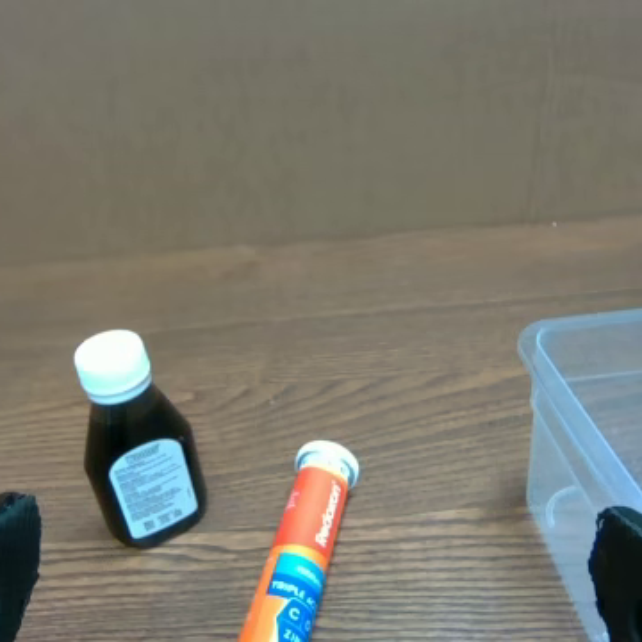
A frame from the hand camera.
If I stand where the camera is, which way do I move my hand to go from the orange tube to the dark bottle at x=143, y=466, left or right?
left
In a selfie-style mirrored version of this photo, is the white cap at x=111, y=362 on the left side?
no
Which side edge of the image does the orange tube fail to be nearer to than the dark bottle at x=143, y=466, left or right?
left
